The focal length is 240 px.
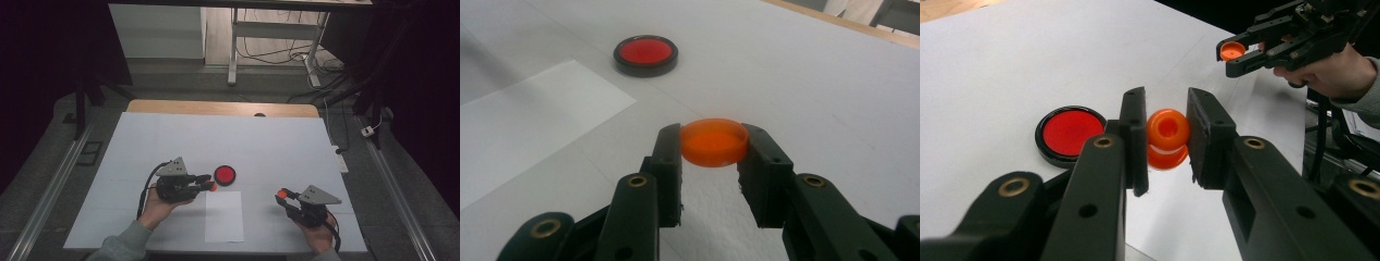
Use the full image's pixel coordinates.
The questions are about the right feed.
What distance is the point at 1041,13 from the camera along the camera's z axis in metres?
0.373

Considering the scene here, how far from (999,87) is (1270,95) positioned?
0.360m

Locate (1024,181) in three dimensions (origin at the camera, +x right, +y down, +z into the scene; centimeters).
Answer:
(-3.3, 1.3, 6.1)

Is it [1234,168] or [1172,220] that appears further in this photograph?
[1172,220]

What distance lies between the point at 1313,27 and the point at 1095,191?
290 mm

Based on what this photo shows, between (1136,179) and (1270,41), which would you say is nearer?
(1136,179)

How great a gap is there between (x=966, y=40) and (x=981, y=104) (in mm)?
120

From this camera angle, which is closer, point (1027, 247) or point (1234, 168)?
point (1027, 247)

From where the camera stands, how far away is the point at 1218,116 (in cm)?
8.6

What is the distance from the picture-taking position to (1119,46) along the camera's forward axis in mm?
359

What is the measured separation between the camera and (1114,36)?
375 millimetres

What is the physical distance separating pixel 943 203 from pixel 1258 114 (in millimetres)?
341

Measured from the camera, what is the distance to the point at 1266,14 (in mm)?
283

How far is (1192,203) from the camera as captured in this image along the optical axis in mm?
214

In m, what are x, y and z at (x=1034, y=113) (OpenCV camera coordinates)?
(-0.120, -0.018, 0.243)

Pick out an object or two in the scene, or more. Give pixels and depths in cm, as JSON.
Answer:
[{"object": "small orange bottle", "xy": [1168, 139], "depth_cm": 10.2}, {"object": "red-filled black dish", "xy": [1070, 134], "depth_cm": 22.2}]

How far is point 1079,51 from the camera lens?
0.328 meters

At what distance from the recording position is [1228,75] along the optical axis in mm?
265
